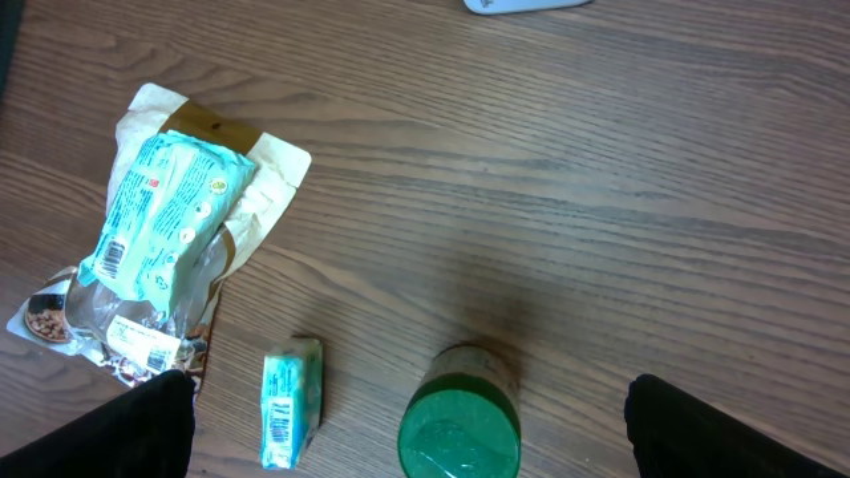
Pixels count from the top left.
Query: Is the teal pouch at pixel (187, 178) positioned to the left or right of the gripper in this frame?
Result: left
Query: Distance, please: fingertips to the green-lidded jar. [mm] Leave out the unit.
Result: 144
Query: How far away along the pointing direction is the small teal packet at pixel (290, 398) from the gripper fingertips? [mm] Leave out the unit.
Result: 137
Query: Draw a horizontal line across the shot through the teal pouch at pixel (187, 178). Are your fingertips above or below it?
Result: below
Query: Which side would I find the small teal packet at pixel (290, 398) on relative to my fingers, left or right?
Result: left
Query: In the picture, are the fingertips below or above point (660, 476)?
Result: above
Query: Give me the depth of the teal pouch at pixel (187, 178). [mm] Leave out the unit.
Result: 294
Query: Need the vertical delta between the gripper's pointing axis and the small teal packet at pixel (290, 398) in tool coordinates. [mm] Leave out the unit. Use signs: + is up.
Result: -140
